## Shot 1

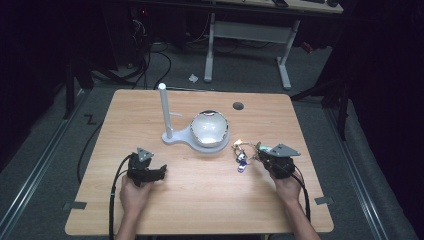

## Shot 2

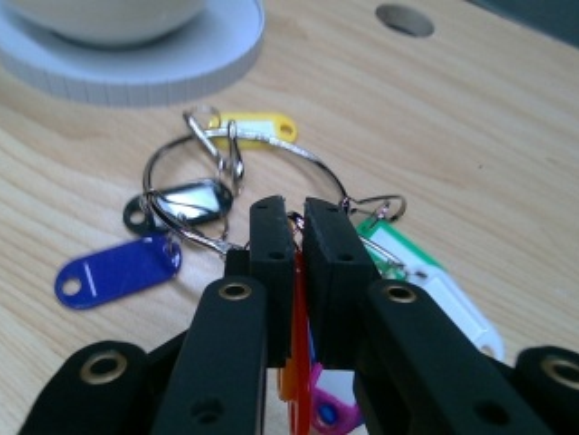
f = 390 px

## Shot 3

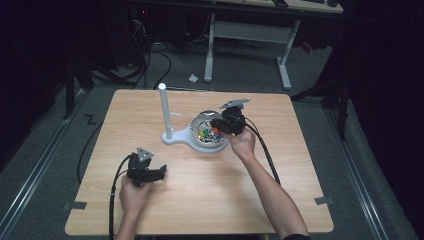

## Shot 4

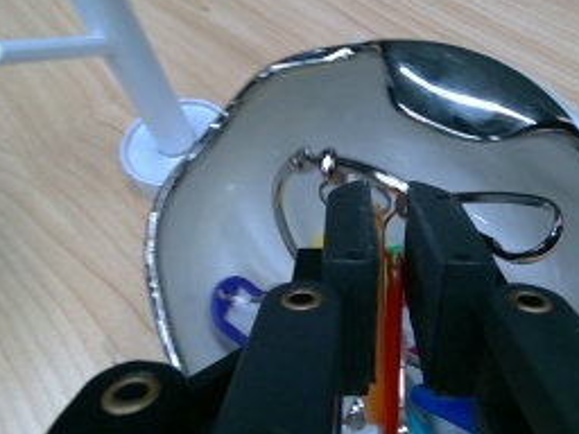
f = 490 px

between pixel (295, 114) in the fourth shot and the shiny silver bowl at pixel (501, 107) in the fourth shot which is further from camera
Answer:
Pixel (295, 114) in the fourth shot
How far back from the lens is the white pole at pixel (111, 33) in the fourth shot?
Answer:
0.194 m
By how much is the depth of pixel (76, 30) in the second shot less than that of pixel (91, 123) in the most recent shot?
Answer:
0.124 m
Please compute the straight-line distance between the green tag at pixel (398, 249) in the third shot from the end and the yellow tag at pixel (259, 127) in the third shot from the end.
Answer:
0.095 m
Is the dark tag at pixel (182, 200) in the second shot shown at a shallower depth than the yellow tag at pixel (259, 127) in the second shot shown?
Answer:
Yes
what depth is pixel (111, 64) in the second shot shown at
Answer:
0.196 m
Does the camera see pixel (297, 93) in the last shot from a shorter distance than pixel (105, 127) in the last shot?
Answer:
Yes
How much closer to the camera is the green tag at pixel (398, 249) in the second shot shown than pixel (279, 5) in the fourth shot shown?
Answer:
0.146 m
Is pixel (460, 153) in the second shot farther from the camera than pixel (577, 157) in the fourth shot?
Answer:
Yes
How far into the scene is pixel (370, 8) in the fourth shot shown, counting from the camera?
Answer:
0.310 m
